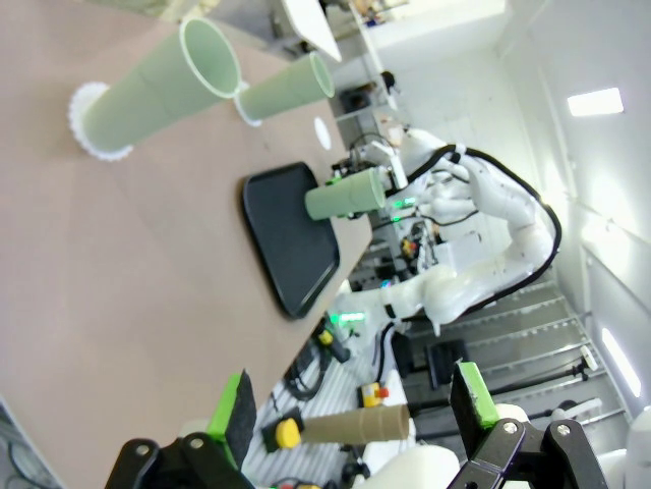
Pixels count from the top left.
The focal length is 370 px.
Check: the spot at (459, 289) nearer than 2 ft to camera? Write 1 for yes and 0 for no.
0
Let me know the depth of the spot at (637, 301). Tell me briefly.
Roughly 8.9 ft.
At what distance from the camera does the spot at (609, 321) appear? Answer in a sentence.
I'd say 11.1 ft.
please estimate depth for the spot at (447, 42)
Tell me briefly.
12.5 ft or so.
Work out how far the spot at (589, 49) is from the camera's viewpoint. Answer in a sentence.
Its depth is about 7.5 ft.
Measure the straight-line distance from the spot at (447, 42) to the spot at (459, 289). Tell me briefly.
~13.0 ft
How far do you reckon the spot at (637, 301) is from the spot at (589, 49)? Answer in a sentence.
I get 7.9 ft.
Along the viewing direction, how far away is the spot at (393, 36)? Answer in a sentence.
I'd estimate 11.4 ft.
